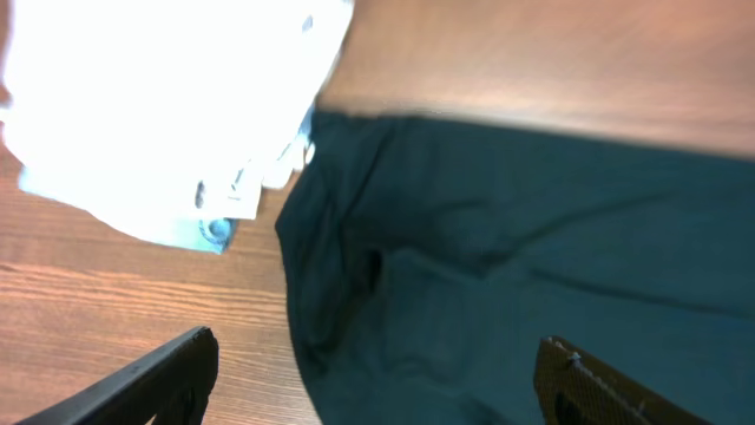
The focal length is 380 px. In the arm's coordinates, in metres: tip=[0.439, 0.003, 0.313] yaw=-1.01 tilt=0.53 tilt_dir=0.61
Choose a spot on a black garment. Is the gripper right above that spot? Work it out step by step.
Black garment: at (480, 240)
Where the gripper would land: (385, 267)
Error right in the picture ≈ 0.099 m
Error up in the picture ≈ 0.030 m
Picture right, in the arm's axes = (cos(yaw), sin(yaw)) = (cos(-1.01), sin(-1.01)) = (0.532, -0.847)
Picture up, in the arm's axes = (-sin(yaw), cos(yaw)) = (0.847, 0.532)
Move = error right · picture right + error up · picture up = 0.099 · (0.532, -0.847) + 0.030 · (0.847, 0.532) = (0.078, -0.068) m
Target = tip + move = (0.439, 0.003) + (0.078, -0.068) = (0.517, -0.065) m
Length of the move = √(0.078² + (-0.068)²) = 0.103 m
Lined up (within 0.02 m)? 0.103 ≥ 0.02, so no
